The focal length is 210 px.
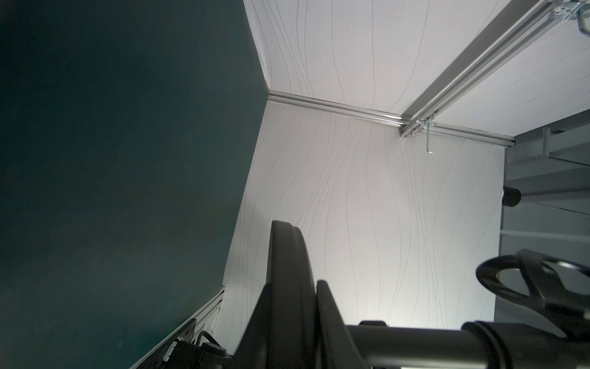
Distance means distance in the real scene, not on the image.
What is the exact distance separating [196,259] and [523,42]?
2.558 feet

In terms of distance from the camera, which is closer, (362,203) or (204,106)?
(204,106)

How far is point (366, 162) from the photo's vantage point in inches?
31.30

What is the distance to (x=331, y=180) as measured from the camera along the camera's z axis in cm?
78.7

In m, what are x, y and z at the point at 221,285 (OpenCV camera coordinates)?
(-0.247, 0.341, 0.715)

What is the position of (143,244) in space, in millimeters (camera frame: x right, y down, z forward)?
(-229, 93, 318)

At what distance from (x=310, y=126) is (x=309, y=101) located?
90 mm

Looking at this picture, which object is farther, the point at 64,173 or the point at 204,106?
the point at 204,106

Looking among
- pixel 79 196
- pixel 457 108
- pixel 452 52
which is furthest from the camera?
pixel 457 108

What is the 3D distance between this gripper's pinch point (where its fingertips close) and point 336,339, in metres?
0.04

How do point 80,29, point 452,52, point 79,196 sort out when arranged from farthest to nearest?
point 452,52, point 79,196, point 80,29

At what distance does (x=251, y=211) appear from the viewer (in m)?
0.78

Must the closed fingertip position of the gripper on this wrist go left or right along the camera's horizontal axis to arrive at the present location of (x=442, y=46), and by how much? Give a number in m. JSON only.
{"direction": "right", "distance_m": 0.350}

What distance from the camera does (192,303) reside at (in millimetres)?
525

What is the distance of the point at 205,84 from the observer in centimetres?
39.3

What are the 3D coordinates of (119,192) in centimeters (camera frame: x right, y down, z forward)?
(-21.9, 1.4, 26.1)

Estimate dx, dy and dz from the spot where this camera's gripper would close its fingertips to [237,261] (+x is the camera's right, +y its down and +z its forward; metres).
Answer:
(-0.202, 0.227, 0.660)

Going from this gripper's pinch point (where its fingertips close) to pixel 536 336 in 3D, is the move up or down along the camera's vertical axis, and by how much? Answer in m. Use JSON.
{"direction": "down", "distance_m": 0.066}

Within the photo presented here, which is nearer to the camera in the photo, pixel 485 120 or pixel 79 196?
pixel 79 196

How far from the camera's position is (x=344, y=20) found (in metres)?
0.47

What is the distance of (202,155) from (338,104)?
0.57 m

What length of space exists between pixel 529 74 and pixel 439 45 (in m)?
0.22

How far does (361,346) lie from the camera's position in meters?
0.13

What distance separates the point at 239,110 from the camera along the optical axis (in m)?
0.57

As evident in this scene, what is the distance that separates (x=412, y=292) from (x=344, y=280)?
0.784ft

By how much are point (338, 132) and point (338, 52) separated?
0.29m

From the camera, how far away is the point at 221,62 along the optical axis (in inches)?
16.86
